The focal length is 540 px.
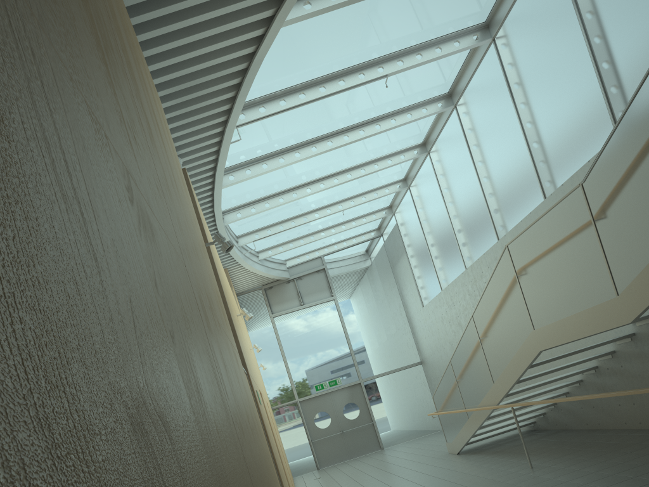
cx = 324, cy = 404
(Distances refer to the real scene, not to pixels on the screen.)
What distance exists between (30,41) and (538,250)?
219 inches

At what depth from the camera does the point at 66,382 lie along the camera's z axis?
0.44 m

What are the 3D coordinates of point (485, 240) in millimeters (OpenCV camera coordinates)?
(2973, -3035, 9926)

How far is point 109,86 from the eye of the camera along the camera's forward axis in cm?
131

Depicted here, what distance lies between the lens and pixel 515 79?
7609 mm

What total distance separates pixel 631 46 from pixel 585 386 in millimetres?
4367

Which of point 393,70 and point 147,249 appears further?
point 393,70

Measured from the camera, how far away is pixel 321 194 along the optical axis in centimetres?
1185

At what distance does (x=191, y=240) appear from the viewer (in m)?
2.63

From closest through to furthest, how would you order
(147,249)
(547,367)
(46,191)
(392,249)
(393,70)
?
(46,191), (147,249), (393,70), (547,367), (392,249)

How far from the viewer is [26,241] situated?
444 millimetres

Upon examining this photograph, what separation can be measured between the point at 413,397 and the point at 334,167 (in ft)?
24.5

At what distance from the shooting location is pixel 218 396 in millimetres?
1599

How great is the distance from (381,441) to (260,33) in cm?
1185

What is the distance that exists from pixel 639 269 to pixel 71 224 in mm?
4590

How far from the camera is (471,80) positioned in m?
8.74

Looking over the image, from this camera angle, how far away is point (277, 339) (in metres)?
15.9

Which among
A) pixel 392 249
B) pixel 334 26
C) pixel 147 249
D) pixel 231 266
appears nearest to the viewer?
pixel 147 249

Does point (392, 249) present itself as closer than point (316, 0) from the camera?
No

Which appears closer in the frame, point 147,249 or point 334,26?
point 147,249

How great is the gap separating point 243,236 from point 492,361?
7.44 m

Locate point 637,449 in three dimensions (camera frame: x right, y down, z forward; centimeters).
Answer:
(357, 51, 615)

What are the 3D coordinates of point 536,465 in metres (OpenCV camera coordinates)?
(2.74, 0.79, 6.96)
